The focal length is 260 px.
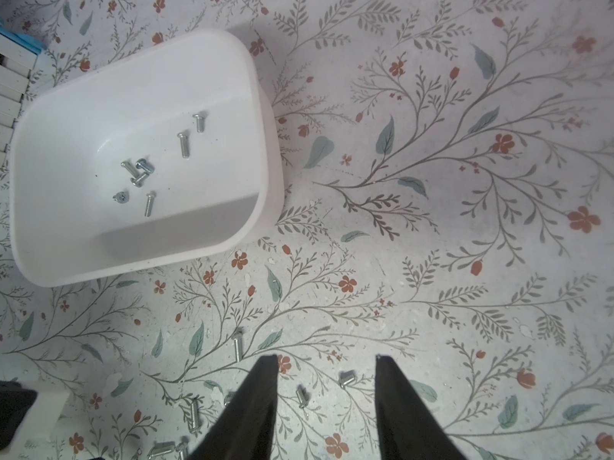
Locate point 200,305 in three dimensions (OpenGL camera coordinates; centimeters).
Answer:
(-10.3, -6.8, -26.2)

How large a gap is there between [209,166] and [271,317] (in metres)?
0.151

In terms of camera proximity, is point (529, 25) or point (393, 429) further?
point (529, 25)

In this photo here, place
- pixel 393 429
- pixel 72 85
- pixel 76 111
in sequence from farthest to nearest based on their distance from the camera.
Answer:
pixel 76 111 → pixel 72 85 → pixel 393 429

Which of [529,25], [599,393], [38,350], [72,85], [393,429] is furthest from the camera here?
[38,350]

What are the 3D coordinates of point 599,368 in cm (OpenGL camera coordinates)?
(20.4, -9.0, -16.7)

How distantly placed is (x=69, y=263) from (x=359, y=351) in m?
0.284

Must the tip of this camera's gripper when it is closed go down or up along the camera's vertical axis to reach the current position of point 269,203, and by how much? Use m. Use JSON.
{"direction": "up", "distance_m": 0.067}

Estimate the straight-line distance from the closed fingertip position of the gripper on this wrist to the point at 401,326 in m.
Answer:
0.133

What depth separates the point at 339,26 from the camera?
0.240 meters

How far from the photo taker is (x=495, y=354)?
0.609 feet

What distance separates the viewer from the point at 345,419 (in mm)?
215

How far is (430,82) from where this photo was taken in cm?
21.2

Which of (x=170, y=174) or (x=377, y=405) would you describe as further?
(x=170, y=174)

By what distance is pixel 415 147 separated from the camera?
0.697 ft

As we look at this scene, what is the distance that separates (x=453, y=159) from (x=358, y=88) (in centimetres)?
10.3

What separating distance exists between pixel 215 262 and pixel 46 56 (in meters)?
0.355

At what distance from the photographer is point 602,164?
0.568 ft

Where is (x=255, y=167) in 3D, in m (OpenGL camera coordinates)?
(-0.049, 0.057, -0.252)

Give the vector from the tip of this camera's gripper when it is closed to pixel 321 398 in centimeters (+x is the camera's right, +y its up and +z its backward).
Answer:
(0.5, -8.5, -12.6)

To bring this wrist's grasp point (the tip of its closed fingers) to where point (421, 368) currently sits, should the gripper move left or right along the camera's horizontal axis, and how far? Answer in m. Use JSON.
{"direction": "right", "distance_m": 0.084}

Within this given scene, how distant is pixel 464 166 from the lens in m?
0.200

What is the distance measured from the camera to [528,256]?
0.183 m

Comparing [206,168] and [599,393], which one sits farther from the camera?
[206,168]

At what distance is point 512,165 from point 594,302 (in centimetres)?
10.7

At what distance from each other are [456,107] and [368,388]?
0.753 feet

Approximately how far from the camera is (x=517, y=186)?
18.8 cm
